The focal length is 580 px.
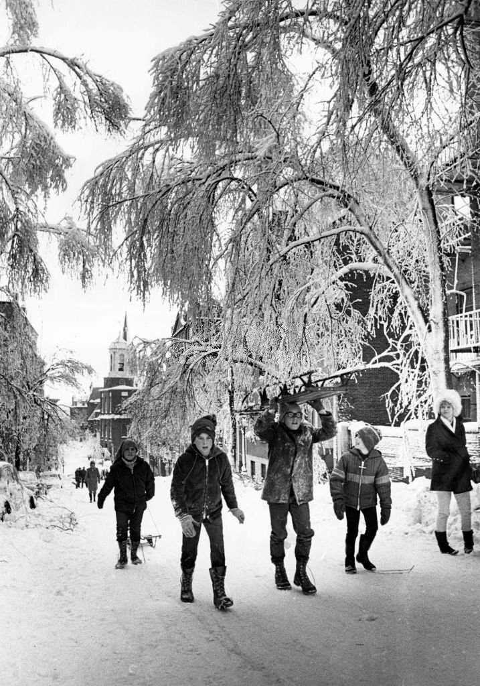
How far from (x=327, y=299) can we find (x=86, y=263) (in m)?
3.43

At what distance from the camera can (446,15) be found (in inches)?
125

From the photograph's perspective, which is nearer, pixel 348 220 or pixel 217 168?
pixel 217 168

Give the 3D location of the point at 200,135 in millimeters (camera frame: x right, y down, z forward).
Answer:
(-329, -1724, 4828)

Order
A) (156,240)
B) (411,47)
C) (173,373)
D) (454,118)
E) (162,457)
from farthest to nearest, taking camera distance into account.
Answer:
(162,457), (173,373), (156,240), (454,118), (411,47)

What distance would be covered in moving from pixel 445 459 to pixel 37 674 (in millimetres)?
4028

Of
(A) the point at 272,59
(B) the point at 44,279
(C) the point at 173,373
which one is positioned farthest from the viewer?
(C) the point at 173,373

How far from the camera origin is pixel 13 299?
8469 millimetres

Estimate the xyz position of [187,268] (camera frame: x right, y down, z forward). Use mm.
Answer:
(-502, -711, 5574)

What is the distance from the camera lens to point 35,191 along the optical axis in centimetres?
746

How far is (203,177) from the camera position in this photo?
5742 mm

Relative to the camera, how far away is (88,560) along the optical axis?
6180mm

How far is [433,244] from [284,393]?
3.19 metres

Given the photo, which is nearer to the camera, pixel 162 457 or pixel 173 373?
pixel 173 373

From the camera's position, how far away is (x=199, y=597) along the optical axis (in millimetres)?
4398

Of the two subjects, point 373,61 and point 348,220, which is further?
point 348,220

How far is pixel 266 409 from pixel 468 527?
227cm

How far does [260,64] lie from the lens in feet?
14.1

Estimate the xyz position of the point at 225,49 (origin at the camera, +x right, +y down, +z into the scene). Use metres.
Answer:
(-0.11, -2.26, 4.46)

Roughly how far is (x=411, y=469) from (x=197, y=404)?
5.25m

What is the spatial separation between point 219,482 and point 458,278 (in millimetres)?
14245

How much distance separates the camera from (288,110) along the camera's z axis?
17.6 ft

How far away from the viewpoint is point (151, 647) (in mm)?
3285
